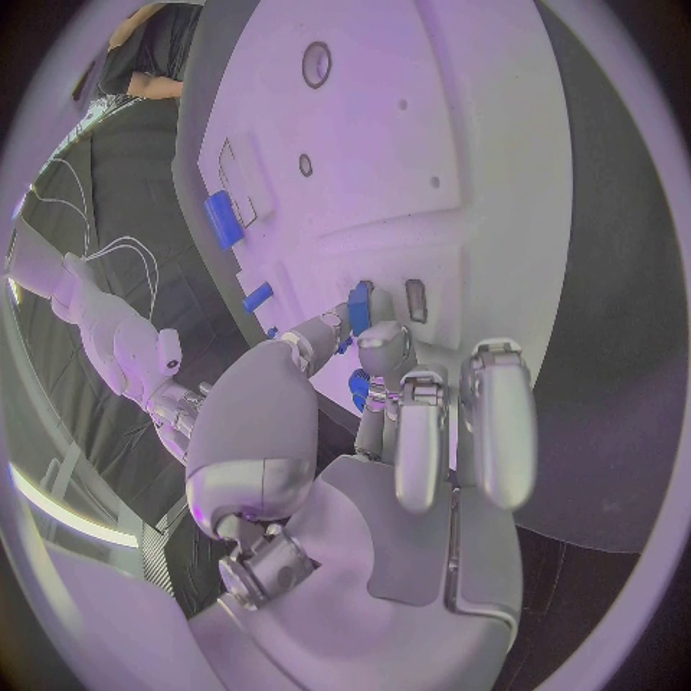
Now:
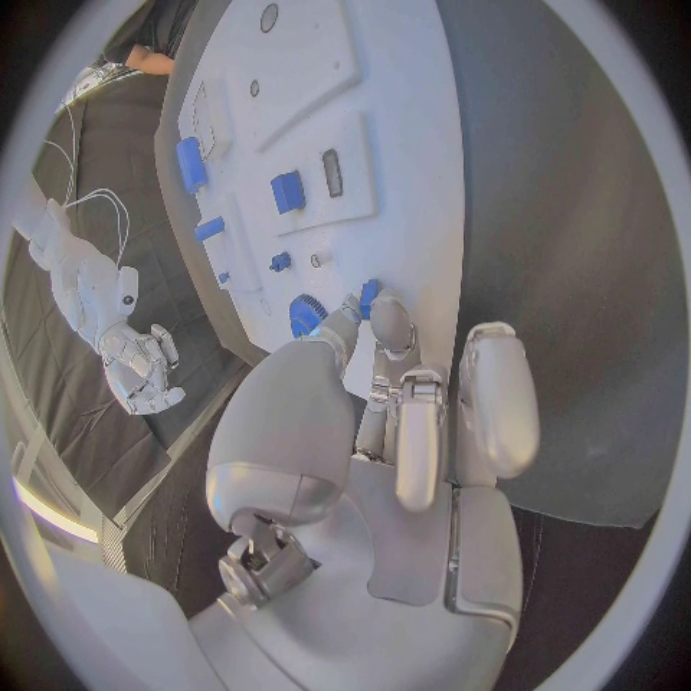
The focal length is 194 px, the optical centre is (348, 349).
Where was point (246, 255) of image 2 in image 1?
[300, 323]
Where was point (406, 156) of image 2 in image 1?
[499, 308]
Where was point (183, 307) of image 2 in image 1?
[217, 325]
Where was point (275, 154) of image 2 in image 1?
[339, 248]
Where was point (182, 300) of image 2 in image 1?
[215, 319]
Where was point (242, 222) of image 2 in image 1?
[294, 292]
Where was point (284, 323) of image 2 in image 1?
[340, 381]
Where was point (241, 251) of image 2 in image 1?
[294, 320]
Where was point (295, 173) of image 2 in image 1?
[371, 287]
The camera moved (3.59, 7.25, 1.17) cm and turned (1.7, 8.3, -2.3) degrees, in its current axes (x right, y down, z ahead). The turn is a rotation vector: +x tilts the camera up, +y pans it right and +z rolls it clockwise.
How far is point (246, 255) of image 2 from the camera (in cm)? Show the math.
Match in image 1: (300, 323)
Lens distortion: too large to triangulate
Estimated depth ≈ 21.3 cm
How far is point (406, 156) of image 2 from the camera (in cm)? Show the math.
Match in image 1: (499, 308)
Lens distortion: too large to triangulate
Estimated depth ≈ 8.3 cm
